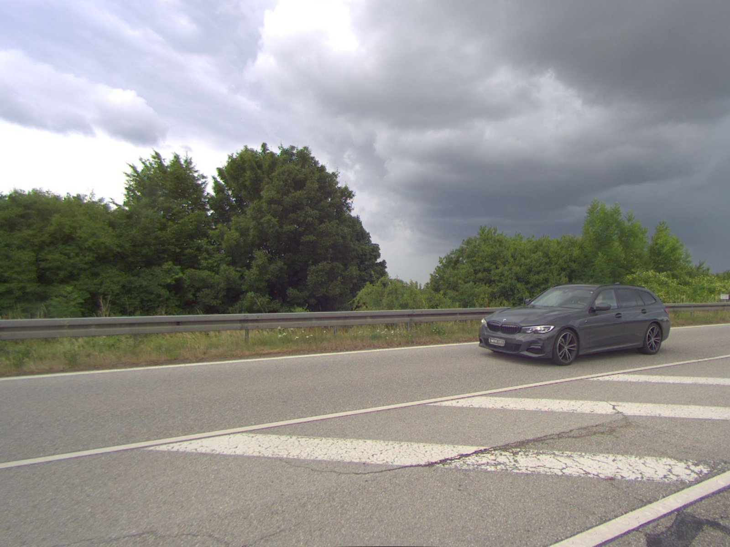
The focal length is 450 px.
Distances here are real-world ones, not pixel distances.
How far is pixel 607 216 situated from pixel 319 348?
16755 mm

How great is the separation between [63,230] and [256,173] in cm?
750

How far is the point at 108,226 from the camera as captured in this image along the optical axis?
680 inches

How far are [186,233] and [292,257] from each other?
528 cm

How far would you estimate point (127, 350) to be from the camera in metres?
8.07

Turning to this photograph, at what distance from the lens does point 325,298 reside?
2197 cm

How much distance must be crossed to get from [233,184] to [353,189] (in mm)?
5855

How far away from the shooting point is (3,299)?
14.5 m

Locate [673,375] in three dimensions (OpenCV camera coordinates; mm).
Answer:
(4830, 1533, 6769)

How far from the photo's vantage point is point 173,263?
18662 millimetres

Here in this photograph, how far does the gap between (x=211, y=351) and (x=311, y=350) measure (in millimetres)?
1852

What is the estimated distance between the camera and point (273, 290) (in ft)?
75.3

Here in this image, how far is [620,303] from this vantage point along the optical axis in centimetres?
920

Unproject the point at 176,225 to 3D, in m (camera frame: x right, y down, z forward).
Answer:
(-8.36, -2.04, 20.56)

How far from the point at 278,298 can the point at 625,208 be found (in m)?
16.2

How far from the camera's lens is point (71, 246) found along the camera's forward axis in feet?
54.7

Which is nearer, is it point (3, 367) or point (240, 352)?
point (3, 367)

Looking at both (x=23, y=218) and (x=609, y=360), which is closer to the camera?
(x=609, y=360)

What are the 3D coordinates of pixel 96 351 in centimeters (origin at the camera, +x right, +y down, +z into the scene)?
(-442, 125, 767)

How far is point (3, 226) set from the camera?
16784mm

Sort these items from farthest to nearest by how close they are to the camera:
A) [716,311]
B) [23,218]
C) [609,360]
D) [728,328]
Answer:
[716,311]
[23,218]
[728,328]
[609,360]

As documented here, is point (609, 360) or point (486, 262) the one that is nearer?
point (609, 360)

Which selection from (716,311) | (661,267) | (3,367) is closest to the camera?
(3,367)
